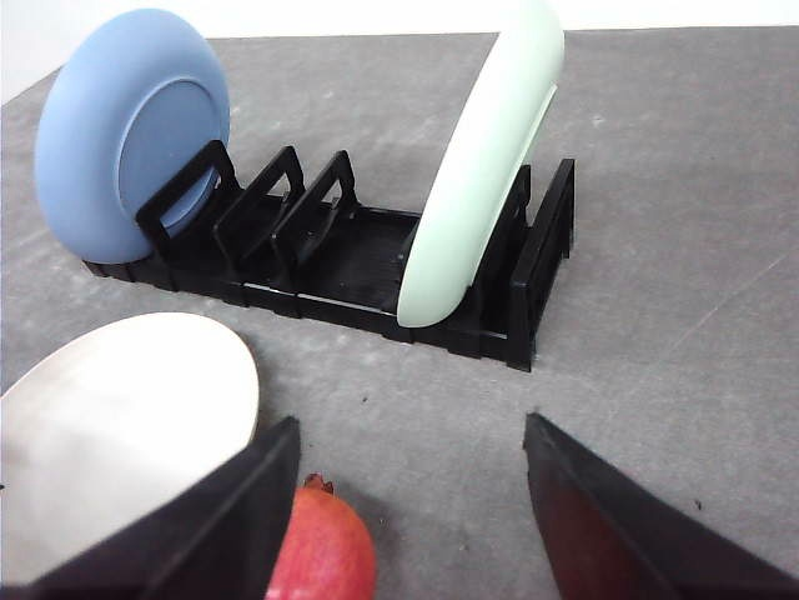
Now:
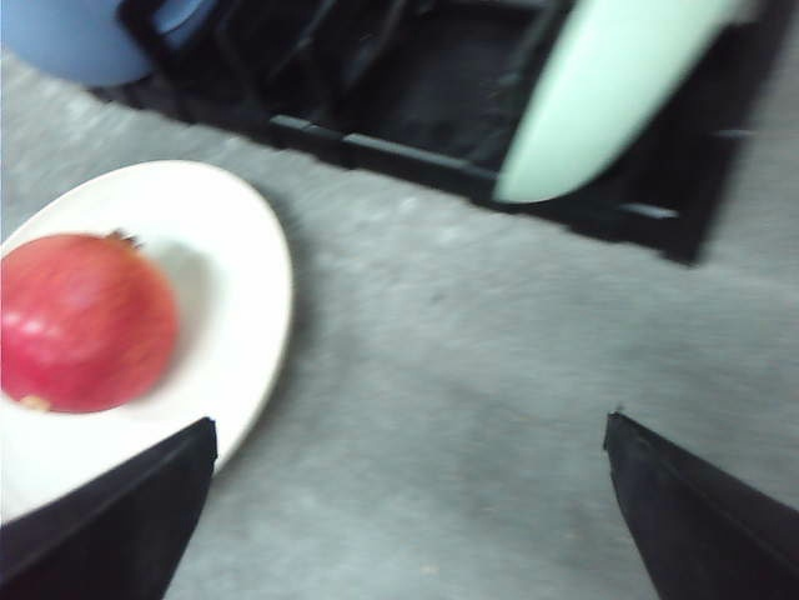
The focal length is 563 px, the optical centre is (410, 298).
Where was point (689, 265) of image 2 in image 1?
[524, 370]
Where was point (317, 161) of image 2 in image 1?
[275, 314]
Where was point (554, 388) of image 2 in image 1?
[444, 452]
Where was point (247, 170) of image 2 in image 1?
[223, 320]
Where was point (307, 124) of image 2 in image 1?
[268, 288]
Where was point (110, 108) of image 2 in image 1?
[108, 280]
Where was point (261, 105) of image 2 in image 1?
[236, 276]
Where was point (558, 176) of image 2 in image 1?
[429, 308]
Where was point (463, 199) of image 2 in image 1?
[379, 335]
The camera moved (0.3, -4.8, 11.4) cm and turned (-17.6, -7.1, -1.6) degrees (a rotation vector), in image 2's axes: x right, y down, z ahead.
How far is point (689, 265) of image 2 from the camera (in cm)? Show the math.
In image 1: (524, 370)
Lens distortion: small
Without the rotation = (524, 370) rotated by (17.6, 7.1, 1.6) degrees = (601, 199)
Parallax in x = 601 − 689 = -88 px
Pixels from centre = 601 − 410 = 191 px
Depth = (focal length × move right − pixels from centre × move ahead) ÷ parallax = (563 × 0.3 − 191 × 11.4) ÷ (-88) = (168.9 − 2177.4) ÷ (-88) = -2008.5 ÷ (-88) = 22.8 cm
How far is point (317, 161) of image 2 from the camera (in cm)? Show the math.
In image 1: (275, 314)
Lens distortion: small
Without the rotation = (275, 314) rotated by (17.6, 7.1, 1.6) degrees = (346, 135)
Parallax in x = 346 − 317 = 29 px
Pixels from centre = 346 − 410 = -64 px
Depth = (focal length × move right − pixels from centre × move ahead) ÷ parallax = (563 × 0.3 − (-64) × 11.4) ÷ 29 = (168.9 − (-729.6)) ÷ 29 = 898.5 ÷ 29 = 31.0 cm
